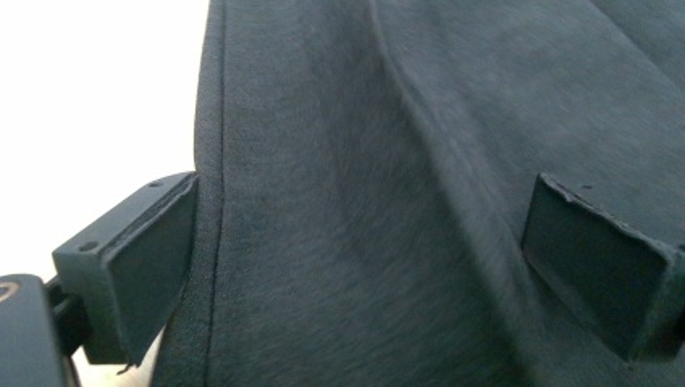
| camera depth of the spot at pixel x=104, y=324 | 63 mm |
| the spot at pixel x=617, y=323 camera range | 65 mm |
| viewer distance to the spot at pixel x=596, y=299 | 69 mm |
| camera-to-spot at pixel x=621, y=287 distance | 64 mm |
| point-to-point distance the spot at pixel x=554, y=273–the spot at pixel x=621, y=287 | 17 mm |
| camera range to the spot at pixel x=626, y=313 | 63 mm |
